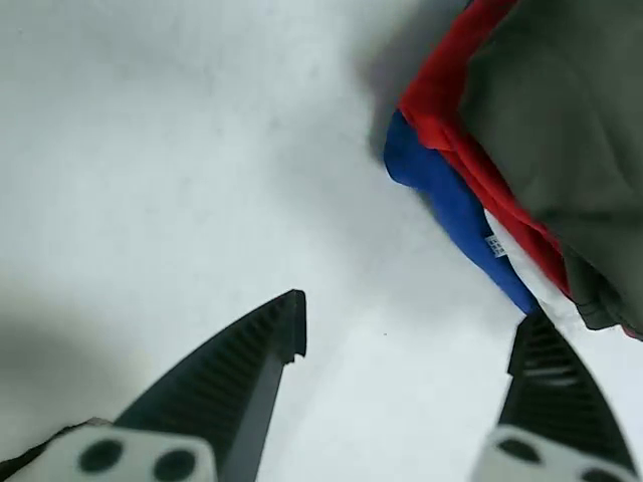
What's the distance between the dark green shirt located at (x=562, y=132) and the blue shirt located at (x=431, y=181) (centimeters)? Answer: 7.3 cm
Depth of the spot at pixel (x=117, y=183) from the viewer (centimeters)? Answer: 23.0 cm
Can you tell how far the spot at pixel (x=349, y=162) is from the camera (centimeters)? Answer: 25.0 cm
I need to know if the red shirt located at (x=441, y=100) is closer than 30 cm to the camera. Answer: Yes
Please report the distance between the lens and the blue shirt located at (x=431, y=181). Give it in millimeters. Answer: 229 mm
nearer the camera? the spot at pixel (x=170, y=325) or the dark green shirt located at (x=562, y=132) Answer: The dark green shirt located at (x=562, y=132)
